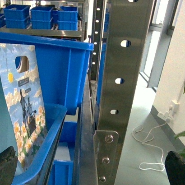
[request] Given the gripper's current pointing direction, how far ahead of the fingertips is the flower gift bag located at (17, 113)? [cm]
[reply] 10.8
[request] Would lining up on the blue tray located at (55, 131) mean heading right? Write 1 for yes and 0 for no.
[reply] 0
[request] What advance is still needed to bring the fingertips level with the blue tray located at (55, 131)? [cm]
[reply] 15.5
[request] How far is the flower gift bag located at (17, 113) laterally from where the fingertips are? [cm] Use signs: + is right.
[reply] -7.9
